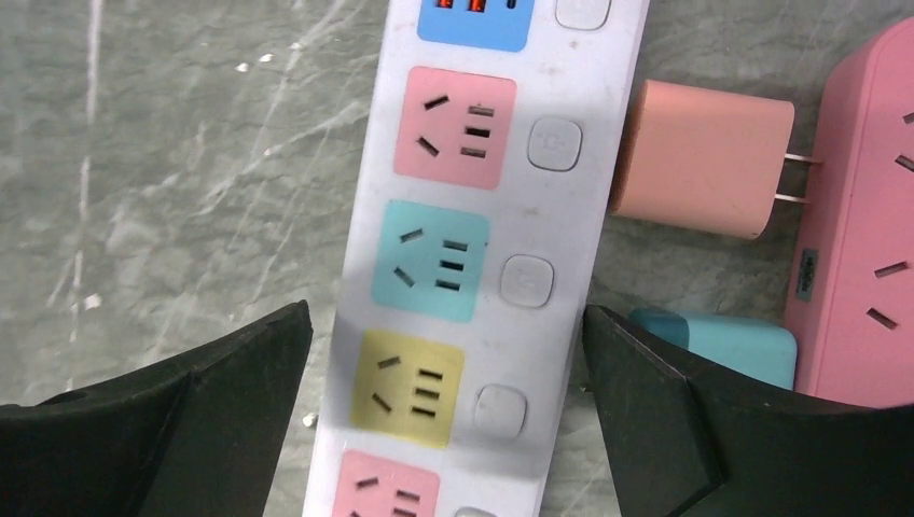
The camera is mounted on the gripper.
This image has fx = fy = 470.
(1) A person stands across from the camera looking straight at it. To that person, is the blue block at (722, 345) on the right or left side of the pink socket block at (862, 248)?
Solution: right
(2) Suppose a tracker confused the two and placed the peach adapter at the pink socket block at (862, 248)'s location. In the image, is its error toward the left or right?
Solution: right
(3) Reading the image line by line, starting at the top like a page of text, which of the blue block at (722, 345) or the peach adapter comes later?
Solution: the blue block
